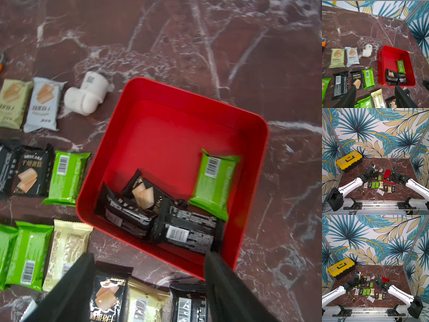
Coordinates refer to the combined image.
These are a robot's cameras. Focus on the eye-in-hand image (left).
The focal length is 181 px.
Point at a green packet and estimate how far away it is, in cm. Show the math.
Position in the image: (216, 184)
Endpoints: (208, 211), (219, 156)
Apparent span = √((219 - 208)² + (211 - 156)²) = 56 px
True span ≈ 7.1 cm
Distance from the camera = focal length · true span / apparent span = 181 · 7.1 / 56 = 22.9 cm
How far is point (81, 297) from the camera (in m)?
0.078
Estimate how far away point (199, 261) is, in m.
0.237
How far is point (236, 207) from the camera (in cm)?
23.2
